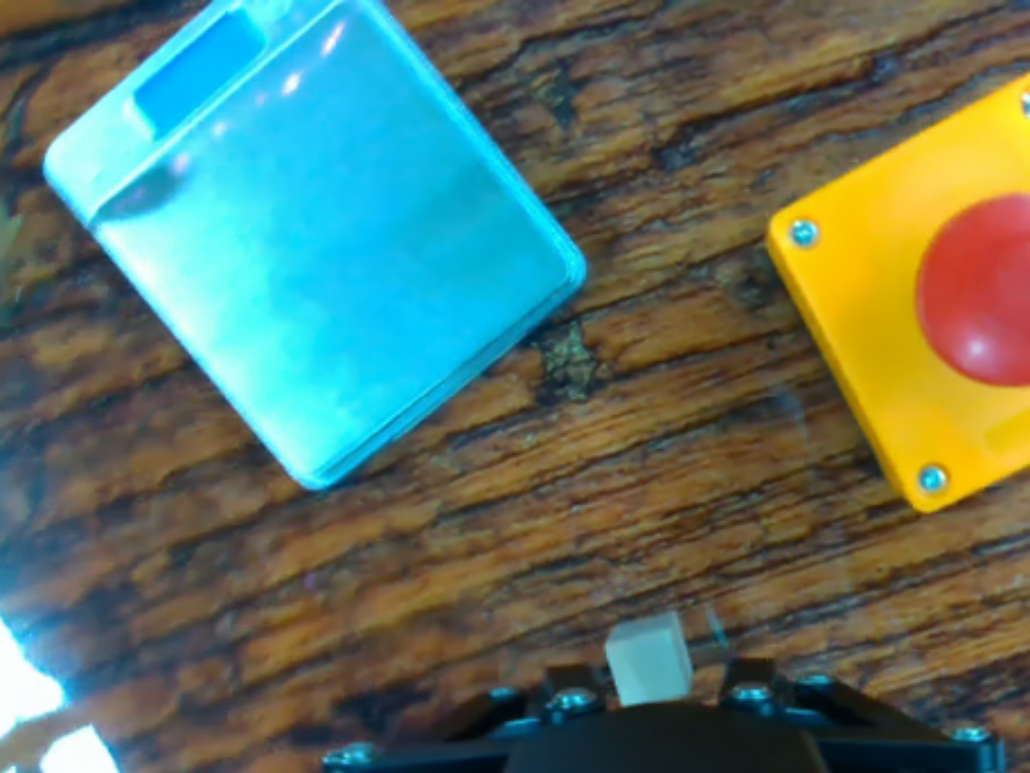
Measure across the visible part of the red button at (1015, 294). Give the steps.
Actual size ≈ 4.0 cm
Opposite edges: (1015, 194), (1015, 384)
Apparent size = 384 − 194 = 190 px
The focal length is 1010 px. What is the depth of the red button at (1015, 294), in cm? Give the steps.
Depth = focal length × actual size / apparent size = 1010 × 4.0 / 190 = 21.3 cm
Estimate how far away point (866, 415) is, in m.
0.247
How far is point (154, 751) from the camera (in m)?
0.328
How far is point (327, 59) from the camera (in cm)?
28.3
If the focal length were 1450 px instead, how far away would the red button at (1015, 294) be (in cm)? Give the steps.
Depth = focal length × actual size / apparent size = 1450 × 4.0 / 190 = 30.5 cm
